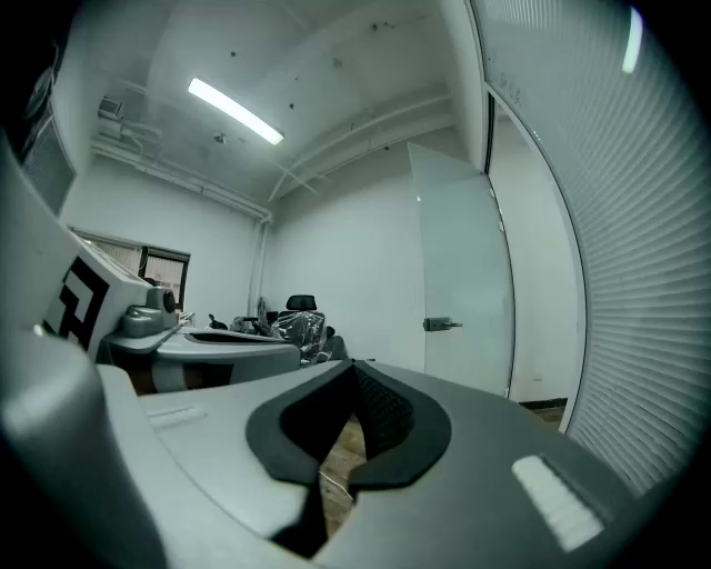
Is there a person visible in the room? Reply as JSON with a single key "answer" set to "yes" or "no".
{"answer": "no"}
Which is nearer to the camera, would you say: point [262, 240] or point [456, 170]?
point [456, 170]
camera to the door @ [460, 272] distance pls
90 cm
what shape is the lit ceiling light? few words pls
Long, thin straight bar
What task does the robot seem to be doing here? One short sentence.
No clear task is under way; the gripper looks empty and idle in an office-like room.
